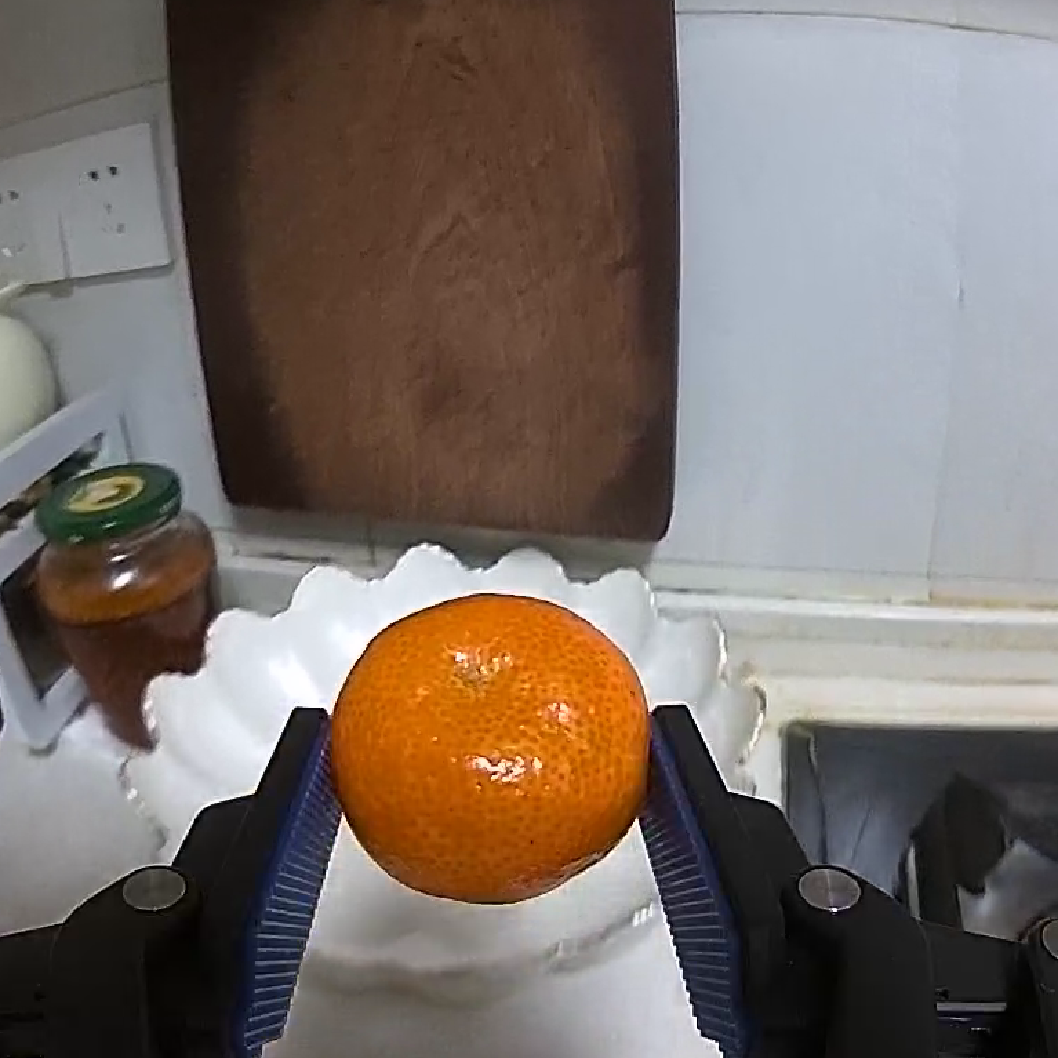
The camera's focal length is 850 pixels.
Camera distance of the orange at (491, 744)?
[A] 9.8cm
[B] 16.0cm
A
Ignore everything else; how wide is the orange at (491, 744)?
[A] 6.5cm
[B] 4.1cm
B
